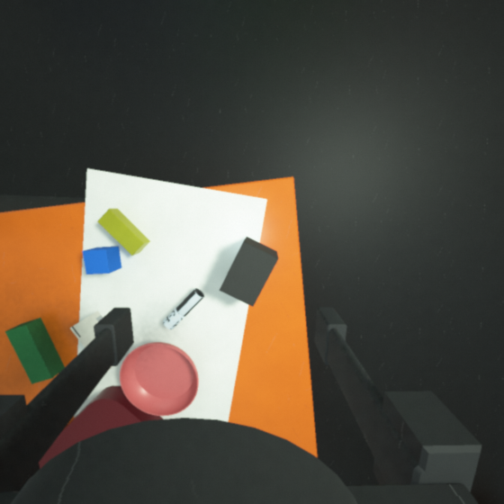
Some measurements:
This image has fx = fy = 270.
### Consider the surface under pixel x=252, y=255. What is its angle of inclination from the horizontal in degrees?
0

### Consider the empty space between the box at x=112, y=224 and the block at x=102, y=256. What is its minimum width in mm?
14

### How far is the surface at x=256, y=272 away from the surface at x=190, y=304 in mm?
108

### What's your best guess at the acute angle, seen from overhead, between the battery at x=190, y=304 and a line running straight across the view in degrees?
46

